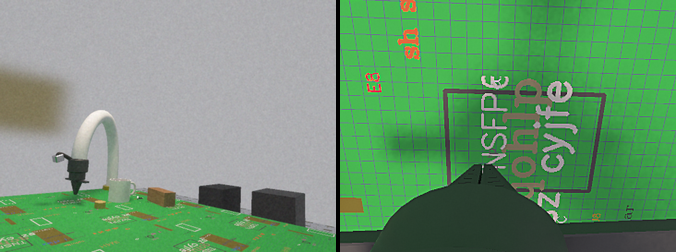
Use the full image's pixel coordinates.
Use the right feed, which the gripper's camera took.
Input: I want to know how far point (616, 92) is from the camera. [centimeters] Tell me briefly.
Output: Looking through the camera, point (616, 92) is about 15.2 cm away.
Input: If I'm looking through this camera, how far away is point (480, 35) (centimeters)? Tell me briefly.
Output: Relative to the camera, point (480, 35) sits at a depth of 13.9 cm.
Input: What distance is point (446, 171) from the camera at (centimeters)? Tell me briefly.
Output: From the viewpoint of this photo, point (446, 171) is 16.9 cm away.
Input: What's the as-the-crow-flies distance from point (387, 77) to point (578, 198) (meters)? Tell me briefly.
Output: The straight-line distance between point (387, 77) and point (578, 198) is 0.141 m.
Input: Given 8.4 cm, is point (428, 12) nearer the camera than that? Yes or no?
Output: no
